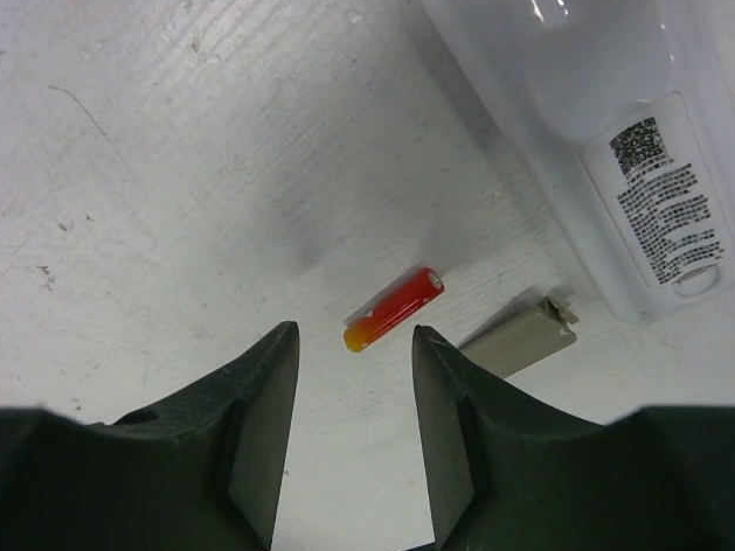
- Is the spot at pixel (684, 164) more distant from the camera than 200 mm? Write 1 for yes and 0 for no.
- 0
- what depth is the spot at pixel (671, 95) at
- 102 mm
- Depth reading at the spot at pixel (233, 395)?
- 85 mm
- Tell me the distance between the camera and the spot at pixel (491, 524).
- 67 mm
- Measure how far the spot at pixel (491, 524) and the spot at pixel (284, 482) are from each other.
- 212 mm
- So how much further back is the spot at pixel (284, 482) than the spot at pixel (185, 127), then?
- 119 mm
